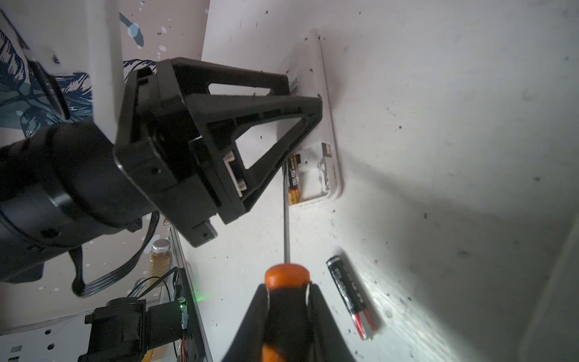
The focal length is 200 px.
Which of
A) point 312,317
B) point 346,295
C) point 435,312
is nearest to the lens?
point 312,317

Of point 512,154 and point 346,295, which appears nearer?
point 512,154

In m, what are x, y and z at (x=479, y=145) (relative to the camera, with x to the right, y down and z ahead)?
(0.077, -0.012, 0.082)

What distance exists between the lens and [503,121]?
0.252ft

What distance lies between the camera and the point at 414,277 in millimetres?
99

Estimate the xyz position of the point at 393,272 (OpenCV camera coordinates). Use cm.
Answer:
(5.5, 4.7, 10.7)

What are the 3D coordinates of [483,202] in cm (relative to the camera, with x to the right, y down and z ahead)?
(7.7, 0.9, 8.0)

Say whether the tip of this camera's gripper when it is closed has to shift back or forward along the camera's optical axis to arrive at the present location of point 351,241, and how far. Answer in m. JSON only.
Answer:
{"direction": "forward", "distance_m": 0.034}

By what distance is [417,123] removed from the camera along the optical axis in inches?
3.96

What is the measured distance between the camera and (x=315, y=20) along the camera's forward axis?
0.169 m

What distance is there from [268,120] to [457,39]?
0.093 metres

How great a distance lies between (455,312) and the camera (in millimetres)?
86

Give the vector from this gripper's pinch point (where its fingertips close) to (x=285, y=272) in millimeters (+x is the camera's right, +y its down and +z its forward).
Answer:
(0, -14, -10)

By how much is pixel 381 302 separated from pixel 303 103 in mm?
113

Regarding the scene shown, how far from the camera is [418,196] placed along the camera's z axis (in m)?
0.099

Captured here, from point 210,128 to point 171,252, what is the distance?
0.596 meters

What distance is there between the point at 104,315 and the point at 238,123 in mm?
392

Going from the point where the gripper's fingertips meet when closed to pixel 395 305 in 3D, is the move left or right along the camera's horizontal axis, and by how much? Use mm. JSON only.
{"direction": "right", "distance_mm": 57}

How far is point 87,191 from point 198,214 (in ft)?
0.170

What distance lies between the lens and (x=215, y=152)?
9.5 cm

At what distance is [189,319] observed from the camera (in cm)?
36.3

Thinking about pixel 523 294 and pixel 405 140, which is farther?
pixel 405 140

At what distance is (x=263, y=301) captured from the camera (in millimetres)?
76

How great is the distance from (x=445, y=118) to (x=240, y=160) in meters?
0.102

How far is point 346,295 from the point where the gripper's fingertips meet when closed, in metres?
0.045

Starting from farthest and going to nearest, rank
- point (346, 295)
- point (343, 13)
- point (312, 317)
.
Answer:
point (343, 13) > point (346, 295) > point (312, 317)

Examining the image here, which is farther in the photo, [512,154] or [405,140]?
[405,140]
